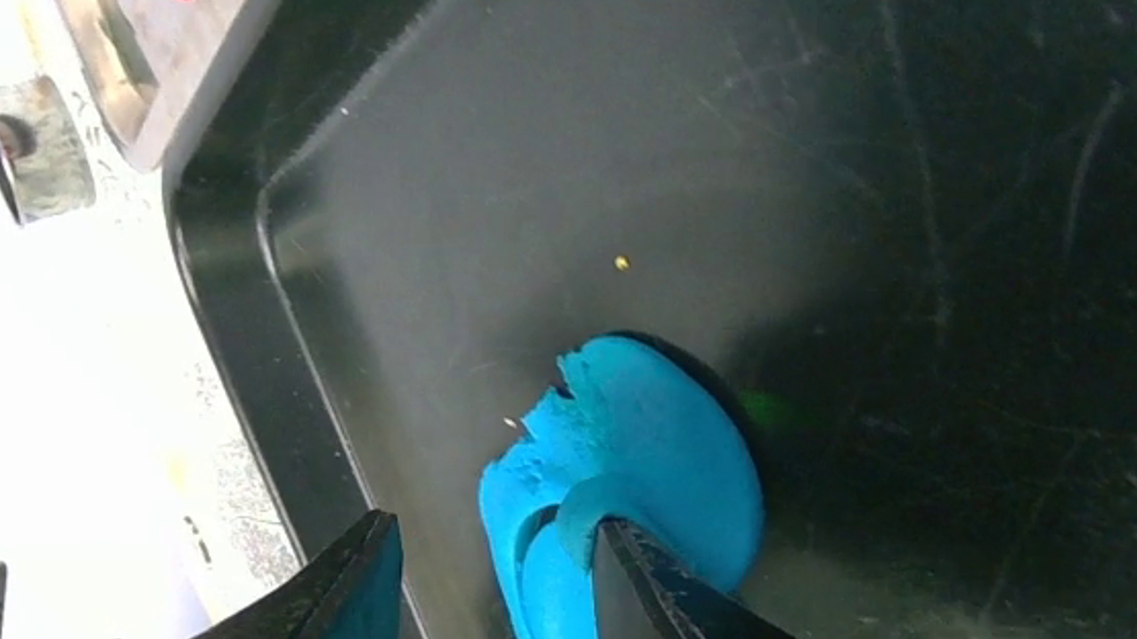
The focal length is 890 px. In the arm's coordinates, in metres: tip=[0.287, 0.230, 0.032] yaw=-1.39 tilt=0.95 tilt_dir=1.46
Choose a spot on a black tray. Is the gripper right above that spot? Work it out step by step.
Black tray: pixel (922, 160)
Spot straight below the gripper: (560, 497)
Gap right in the picture ≈ 0.041 m
Gap up in the picture ≈ 0.069 m
Picture right, in the arm's axes = (cos(yaw), sin(yaw)) = (cos(-1.39), sin(-1.39)) = (0.180, -0.984)
Picture up, in the arm's axes = (-sin(yaw), cos(yaw)) = (0.984, 0.180)
Move = gap right × picture right + gap up × picture up = 0.041 × (0.180, -0.984) + 0.069 × (0.984, 0.180) = (0.075, -0.028) m
Target = tip + move = (0.287, 0.230) + (0.075, -0.028) = (0.362, 0.202) m
Distance to move = √(0.075² + (-0.028)²) = 0.080 m
Lined up (within 0.02 m)? 0.080 ≥ 0.02, so no
